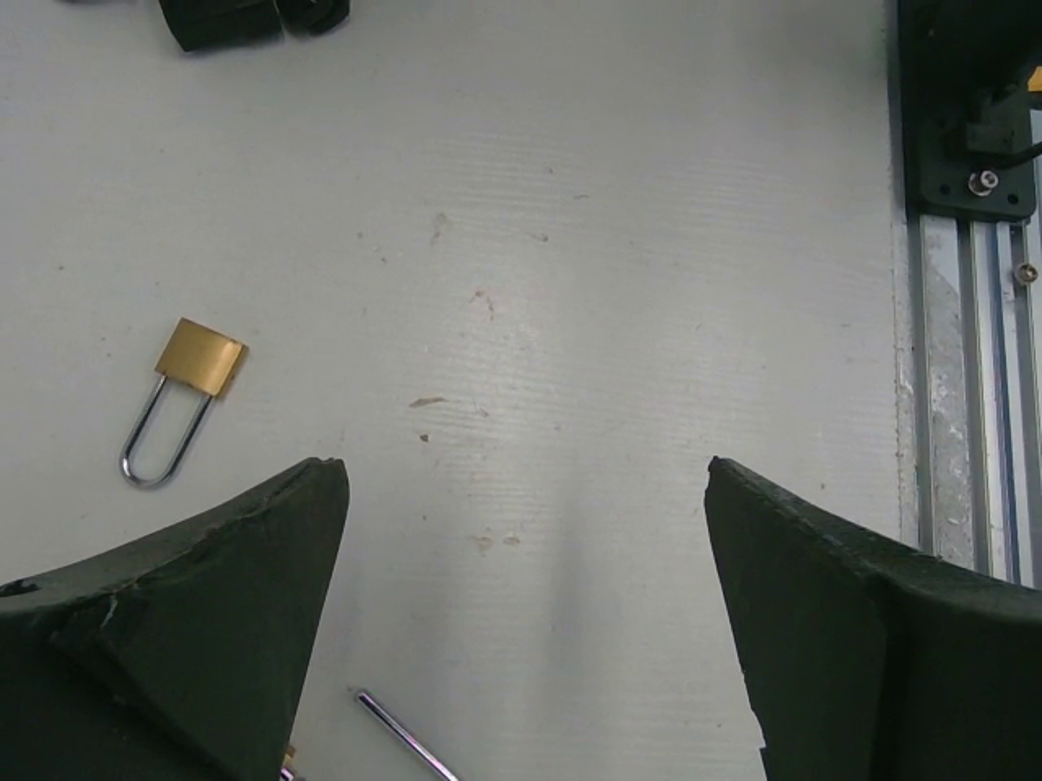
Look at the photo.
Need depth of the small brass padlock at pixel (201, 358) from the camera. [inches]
10.7 inches
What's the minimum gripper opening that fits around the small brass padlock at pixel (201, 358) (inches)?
1.0 inches
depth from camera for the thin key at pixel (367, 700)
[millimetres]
265 millimetres
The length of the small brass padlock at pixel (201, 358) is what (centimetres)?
7.3 centimetres
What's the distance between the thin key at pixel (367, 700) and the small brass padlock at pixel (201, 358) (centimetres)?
16.1 centimetres
